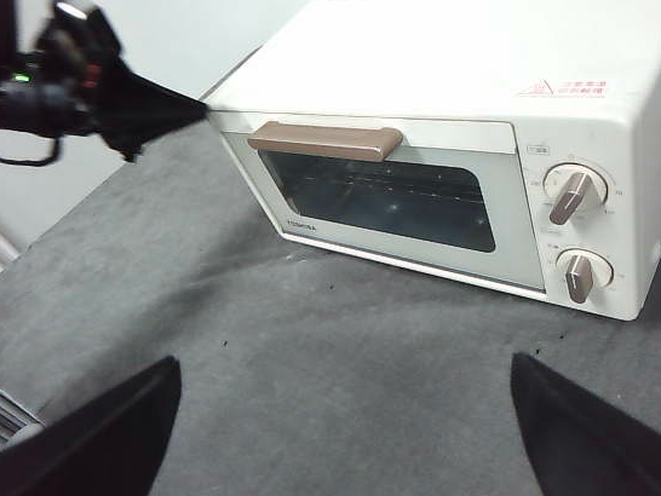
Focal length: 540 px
Find the distance between the oven at (457, 61) and the camera. Answer: Roughly 15.0 in
Find the distance between the spot at (87, 15) and the camera. Answer: Roughly 16.0 in
Find the distance between the spot at (473, 251) and the camera. Answer: Roughly 17.4 in
Find the distance between the spot at (529, 386) and the camera. Answer: Roughly 4.3 in
Find the distance between the spot at (444, 242) and the camera. Answer: Roughly 18.1 in
Find the distance between the spot at (285, 98) and the camera. Answer: Roughly 17.5 in
